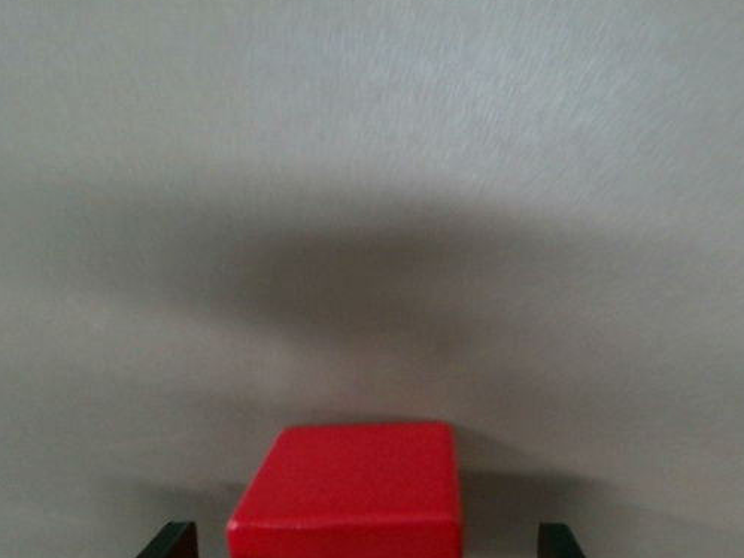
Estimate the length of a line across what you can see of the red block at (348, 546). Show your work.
Physical size ~ 4.8 cm
Endpoints: (230, 549), (461, 545)
Apparent size = sqrt((461 - 230)**2 + (549 - 545)**2) = 231 px
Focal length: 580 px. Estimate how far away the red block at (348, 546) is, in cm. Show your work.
Distance = focal length * physical size / apparent size = 580 * 4.8 / 231 = 12.1 cm
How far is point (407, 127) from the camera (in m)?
0.14
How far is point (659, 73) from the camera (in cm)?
13.3
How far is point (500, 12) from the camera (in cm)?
13.1
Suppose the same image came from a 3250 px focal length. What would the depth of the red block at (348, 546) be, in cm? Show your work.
Distance = focal length * physical size / apparent size = 3250 * 4.8 / 231 = 67.5 cm
